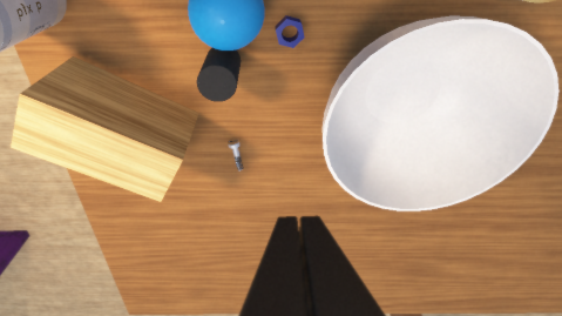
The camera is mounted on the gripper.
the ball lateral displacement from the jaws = left by 3.9 centimetres
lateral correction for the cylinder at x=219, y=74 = left
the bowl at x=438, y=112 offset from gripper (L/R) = right by 18.9 centimetres
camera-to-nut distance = 32.3 centimetres
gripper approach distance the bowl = 24.3 centimetres
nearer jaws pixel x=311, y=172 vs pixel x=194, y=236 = pixel x=311, y=172
